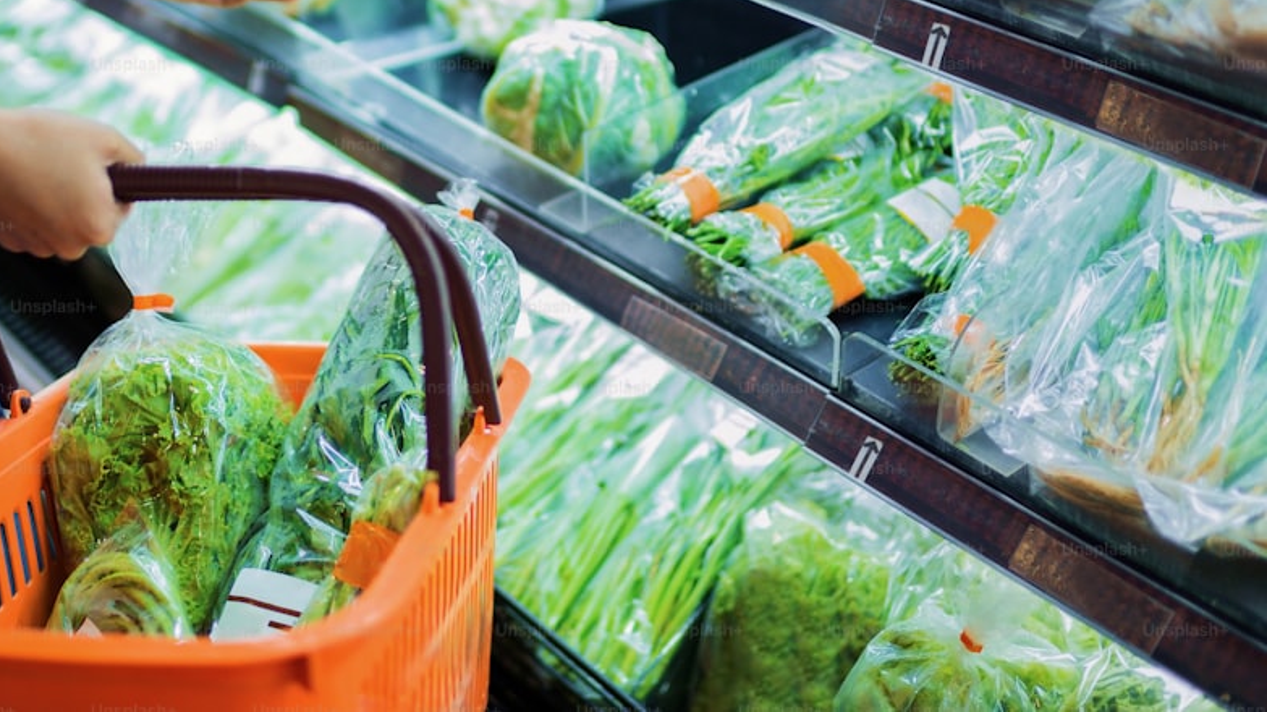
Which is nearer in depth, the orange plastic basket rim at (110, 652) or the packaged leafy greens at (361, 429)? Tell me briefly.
The orange plastic basket rim, it seems.
